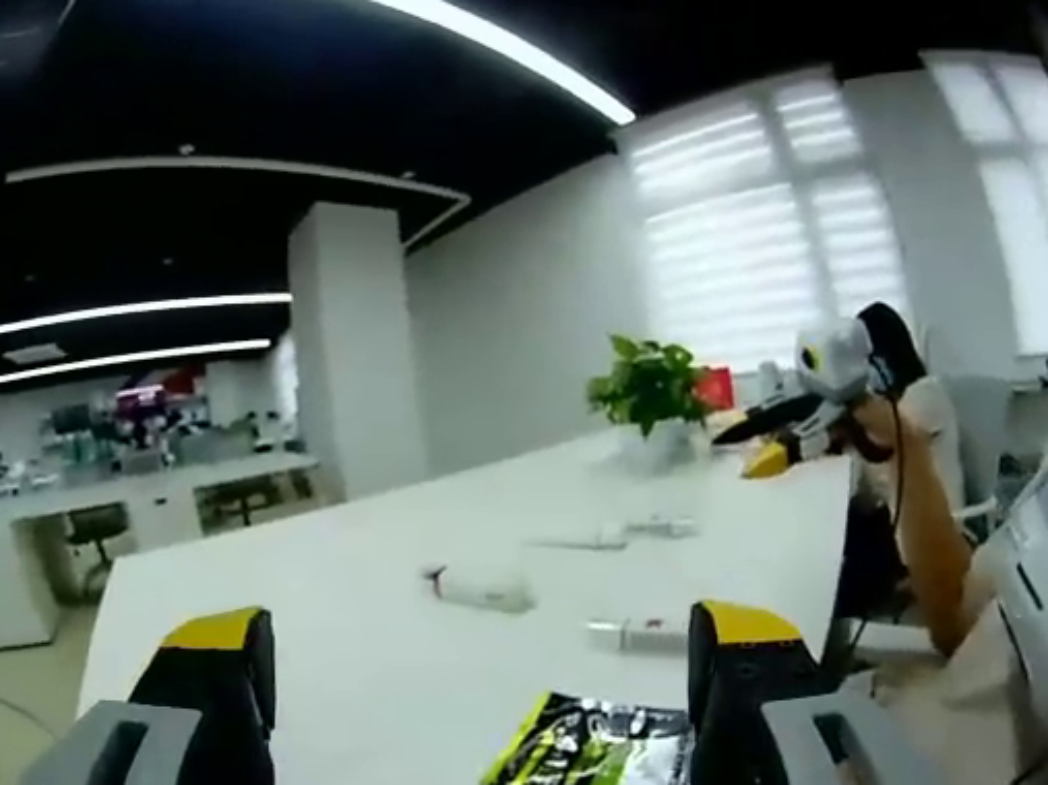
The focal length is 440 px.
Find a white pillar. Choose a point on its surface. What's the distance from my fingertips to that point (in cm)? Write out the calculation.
Where the fingertips would meet: pixel (463, 578), depth ≈ 12.4 cm
White pillar: pixel (358, 416), depth ≈ 279.7 cm
Forward = object depth - fingertip depth = 279.7 - 12.4 = 267.3 cm
Right of the fingertips ≈ -73.8 cm
Down from the fingertips ≈ -0.7 cm
Straight-line distance = sqrt(forward^2 + right^2 + down^2) = sqrt(267.3^2 + (-73.8)^2 + (-0.7)^2) = 277.3 cm
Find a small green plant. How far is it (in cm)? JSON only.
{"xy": [648, 387], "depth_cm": 110.4}
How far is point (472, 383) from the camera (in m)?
3.648
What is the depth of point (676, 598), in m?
0.445
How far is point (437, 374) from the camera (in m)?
3.975
